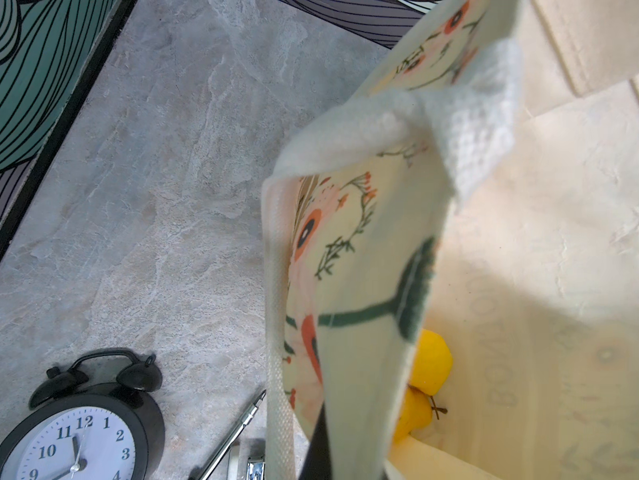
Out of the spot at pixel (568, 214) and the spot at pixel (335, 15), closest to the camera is the spot at pixel (568, 214).
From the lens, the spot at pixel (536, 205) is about 221 mm away.
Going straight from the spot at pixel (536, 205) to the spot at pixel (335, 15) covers 430 mm.
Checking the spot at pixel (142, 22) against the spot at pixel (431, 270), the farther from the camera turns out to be the spot at pixel (142, 22).
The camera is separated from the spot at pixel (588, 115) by 172 mm.
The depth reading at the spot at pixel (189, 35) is 390 mm.
